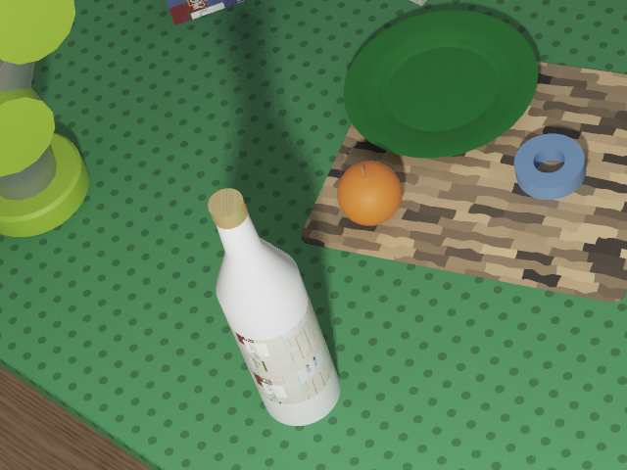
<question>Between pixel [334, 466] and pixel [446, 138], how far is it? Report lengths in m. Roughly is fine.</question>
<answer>Approximately 0.4 metres.</answer>
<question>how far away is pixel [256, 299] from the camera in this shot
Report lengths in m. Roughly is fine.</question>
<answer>Approximately 1.5 metres.</answer>
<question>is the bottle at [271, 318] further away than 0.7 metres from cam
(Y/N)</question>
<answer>Y.</answer>
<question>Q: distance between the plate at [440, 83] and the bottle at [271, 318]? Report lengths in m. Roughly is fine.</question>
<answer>Approximately 0.5 metres.</answer>
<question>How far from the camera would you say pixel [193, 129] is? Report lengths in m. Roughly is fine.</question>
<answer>Approximately 1.9 metres.</answer>
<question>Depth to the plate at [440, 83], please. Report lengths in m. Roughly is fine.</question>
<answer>Approximately 1.8 metres.</answer>
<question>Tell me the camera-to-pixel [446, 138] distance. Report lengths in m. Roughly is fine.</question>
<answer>Approximately 1.8 metres.</answer>
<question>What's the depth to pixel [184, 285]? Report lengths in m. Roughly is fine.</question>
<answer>Approximately 1.8 metres.</answer>
